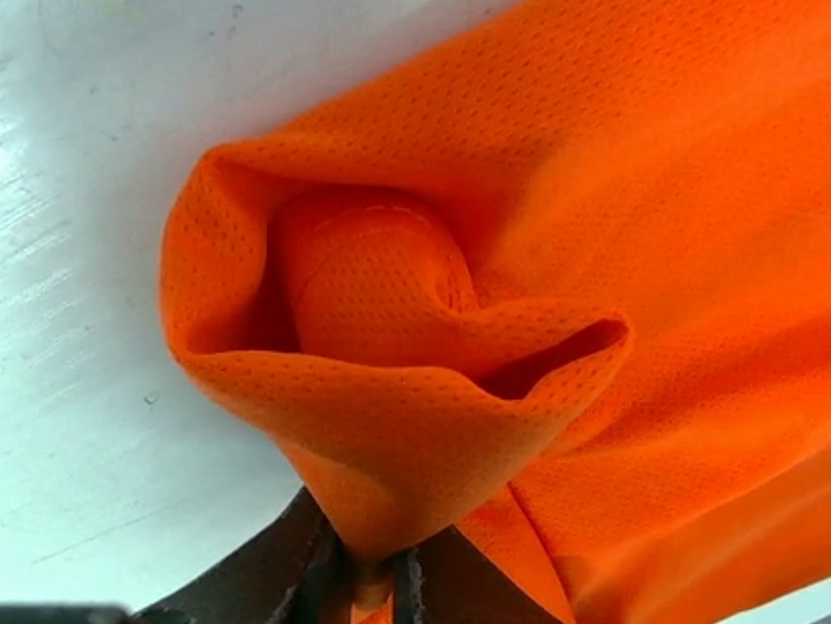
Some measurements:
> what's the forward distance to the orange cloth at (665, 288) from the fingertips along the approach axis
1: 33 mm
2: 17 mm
2
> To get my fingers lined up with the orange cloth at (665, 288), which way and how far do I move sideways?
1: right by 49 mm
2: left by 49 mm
1
